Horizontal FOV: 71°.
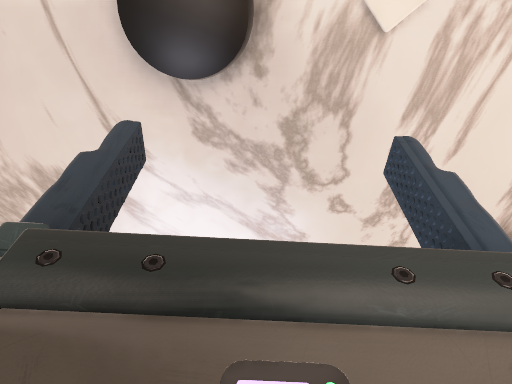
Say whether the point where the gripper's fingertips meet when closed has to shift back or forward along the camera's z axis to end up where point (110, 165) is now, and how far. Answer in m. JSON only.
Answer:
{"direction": "back", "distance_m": 0.038}

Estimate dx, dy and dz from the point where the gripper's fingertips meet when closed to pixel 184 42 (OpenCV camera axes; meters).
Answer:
(-0.049, -0.073, 0.059)

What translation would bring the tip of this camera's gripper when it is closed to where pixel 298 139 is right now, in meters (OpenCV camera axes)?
(0.030, -0.023, 0.133)

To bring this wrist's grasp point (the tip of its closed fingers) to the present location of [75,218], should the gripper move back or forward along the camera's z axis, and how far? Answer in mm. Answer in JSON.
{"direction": "back", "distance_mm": 61}

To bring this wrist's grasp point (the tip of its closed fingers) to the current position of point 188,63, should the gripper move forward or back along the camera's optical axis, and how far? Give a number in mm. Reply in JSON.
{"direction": "forward", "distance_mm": 68}

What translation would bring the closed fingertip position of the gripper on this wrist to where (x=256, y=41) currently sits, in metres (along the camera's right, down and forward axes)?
(-0.005, -0.086, 0.090)

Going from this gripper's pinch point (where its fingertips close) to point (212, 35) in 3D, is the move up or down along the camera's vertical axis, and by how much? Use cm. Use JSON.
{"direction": "up", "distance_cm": 7.6}

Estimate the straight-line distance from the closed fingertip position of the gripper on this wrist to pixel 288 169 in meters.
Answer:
0.152

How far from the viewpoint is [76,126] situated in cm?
29.2

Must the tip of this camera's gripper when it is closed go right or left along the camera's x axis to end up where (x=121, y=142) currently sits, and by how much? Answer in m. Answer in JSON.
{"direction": "left", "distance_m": 0.057}

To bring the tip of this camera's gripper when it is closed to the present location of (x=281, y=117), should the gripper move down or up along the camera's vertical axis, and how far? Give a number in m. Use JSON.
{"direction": "up", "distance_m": 0.039}

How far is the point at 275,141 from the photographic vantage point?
29.7 centimetres

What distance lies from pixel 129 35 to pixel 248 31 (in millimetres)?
75

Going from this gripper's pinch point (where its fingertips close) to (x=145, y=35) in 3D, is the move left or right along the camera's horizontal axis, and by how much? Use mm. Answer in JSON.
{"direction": "left", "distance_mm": 73}

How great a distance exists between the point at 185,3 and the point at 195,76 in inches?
1.78

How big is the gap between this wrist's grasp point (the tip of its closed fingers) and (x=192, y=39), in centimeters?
10.4

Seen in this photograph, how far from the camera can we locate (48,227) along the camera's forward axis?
93mm

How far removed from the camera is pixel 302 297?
66mm

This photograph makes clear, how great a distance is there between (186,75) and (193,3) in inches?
1.79

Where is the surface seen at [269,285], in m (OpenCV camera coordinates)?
(0.003, 0.018, 0.068)
